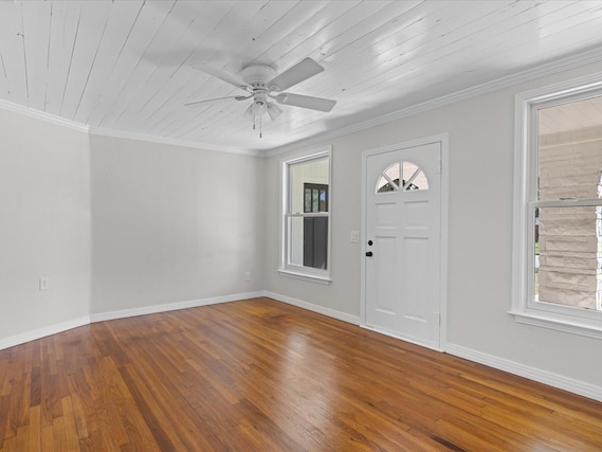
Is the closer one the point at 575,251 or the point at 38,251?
the point at 575,251

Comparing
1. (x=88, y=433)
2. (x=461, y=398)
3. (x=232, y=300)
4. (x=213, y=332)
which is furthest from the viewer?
(x=232, y=300)

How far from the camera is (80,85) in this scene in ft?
9.50

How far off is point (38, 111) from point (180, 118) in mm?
1414

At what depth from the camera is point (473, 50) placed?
7.93 feet

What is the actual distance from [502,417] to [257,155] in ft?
15.1

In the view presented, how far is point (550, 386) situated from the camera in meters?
2.63

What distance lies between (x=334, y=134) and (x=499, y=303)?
2.65m

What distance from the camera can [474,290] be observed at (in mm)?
3114

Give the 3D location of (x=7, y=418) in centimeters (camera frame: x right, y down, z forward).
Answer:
(-182, 120, 211)

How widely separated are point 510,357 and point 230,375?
226 centimetres

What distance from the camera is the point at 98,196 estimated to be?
4221mm

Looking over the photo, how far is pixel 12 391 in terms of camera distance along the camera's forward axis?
8.05 feet

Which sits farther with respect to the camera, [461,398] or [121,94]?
[121,94]

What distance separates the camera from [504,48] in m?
2.40

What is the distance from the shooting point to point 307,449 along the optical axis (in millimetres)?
1876

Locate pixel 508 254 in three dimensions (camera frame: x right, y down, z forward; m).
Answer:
(1.68, 0.23, 2.90)

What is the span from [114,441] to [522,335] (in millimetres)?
2943

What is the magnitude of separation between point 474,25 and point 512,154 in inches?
46.5

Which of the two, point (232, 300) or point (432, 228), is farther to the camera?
point (232, 300)

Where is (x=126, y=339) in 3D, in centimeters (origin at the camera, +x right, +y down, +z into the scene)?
(-182, 118, 358)

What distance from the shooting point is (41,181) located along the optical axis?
363cm

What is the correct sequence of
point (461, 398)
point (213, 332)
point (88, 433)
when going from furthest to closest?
point (213, 332), point (461, 398), point (88, 433)
